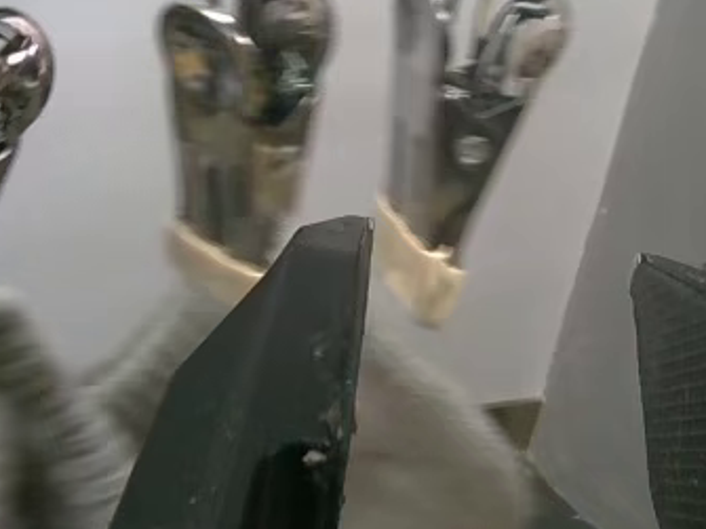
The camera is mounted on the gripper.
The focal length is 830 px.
Q1. Looking at this photo, is pixel <287, 359> or pixel <656, 24> farther from where the picture was taken? Answer in a sentence.
A1. Between pixel <287, 359> and pixel <656, 24>, the one lying at greater depth is pixel <656, 24>.

Q2. Measure the straight-line distance from pixel <287, 359> to pixel <656, 24>. Answer in a sentence.
A2. The distance from pixel <287, 359> to pixel <656, 24> is 91.7 cm.

Q3. What distance separates pixel <1, 312> from the camera? Answer in a sentence.
A3. Relative to the camera, pixel <1, 312> sits at a depth of 11.6 cm.

Q4. Find the distance between pixel <144, 525> and the camera. Answer in a sentence.
A4. The z-distance from the camera to pixel <144, 525> is 6.5 cm.

